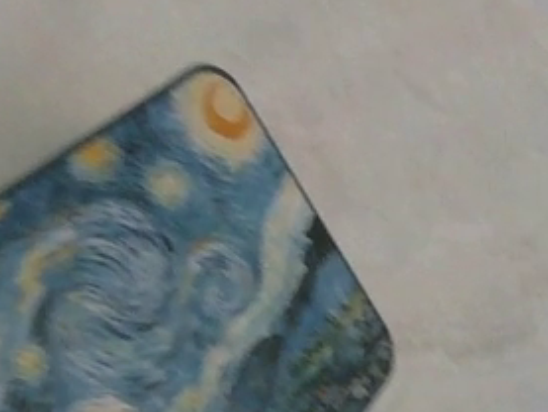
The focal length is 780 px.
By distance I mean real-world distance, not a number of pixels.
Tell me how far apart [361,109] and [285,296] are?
0.650 ft

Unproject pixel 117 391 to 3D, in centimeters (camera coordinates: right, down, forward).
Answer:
(-4.2, 5.0, 20.5)

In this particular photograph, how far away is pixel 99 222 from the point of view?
21.4 centimetres

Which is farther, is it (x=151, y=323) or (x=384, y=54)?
(x=384, y=54)

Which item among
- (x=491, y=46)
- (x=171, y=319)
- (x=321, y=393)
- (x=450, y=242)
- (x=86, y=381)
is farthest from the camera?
(x=491, y=46)

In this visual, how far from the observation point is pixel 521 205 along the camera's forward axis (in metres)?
0.512

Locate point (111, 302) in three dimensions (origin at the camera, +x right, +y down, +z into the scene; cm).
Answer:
(-4.5, 2.6, 21.0)

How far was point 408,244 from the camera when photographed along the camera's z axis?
0.425 metres

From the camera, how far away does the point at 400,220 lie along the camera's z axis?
0.426m

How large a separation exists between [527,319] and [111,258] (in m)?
0.338

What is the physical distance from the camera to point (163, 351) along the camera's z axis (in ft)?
0.713

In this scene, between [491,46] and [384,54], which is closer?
[384,54]

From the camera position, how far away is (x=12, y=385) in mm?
186

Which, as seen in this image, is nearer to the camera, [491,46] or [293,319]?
[293,319]

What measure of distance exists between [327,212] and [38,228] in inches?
8.18

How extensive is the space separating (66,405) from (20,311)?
0.027 m

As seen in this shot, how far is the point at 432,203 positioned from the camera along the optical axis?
0.450 metres

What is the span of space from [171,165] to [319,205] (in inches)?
6.38

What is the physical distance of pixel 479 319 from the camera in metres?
0.450

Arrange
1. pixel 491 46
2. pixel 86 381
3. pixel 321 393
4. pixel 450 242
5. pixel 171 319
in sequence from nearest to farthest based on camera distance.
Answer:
1. pixel 86 381
2. pixel 171 319
3. pixel 321 393
4. pixel 450 242
5. pixel 491 46

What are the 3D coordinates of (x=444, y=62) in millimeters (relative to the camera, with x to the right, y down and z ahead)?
(105, -89, 496)

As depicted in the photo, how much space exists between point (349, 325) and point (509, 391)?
8.70 inches

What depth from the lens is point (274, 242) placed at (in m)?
0.255
